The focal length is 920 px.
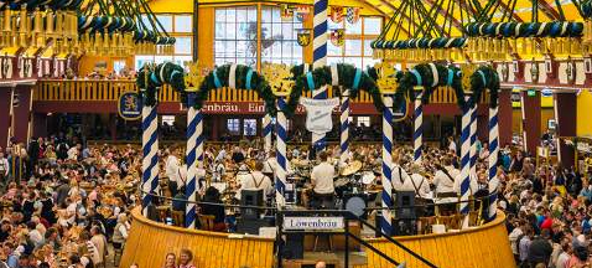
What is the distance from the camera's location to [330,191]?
15894 mm

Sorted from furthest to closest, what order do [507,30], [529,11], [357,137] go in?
[357,137] → [529,11] → [507,30]

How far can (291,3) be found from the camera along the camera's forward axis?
1823 inches

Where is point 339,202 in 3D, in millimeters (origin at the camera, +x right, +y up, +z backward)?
(810, -1265, -16842)

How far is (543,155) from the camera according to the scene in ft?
101

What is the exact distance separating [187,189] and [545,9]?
18722mm

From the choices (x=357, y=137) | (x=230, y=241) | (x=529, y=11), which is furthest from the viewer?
(x=357, y=137)

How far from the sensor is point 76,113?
42466 mm

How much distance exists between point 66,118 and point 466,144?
2943cm

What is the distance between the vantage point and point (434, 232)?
15095mm

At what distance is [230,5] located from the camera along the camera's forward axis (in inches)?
1841

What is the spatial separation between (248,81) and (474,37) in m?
5.57

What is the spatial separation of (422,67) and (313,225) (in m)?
4.29

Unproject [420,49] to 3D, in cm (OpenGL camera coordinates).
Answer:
(355, 242, -2607)

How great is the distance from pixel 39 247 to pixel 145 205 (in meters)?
2.30

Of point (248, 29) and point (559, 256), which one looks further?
point (248, 29)

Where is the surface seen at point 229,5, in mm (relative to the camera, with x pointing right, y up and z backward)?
(-3368, 6524, -46733)

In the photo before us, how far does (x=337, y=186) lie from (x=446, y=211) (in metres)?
2.52

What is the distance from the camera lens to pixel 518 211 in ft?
68.3

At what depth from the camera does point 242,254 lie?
14.1 m

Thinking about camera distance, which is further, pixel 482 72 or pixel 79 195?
pixel 79 195

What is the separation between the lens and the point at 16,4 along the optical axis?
11777 millimetres

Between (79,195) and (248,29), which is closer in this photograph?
(79,195)
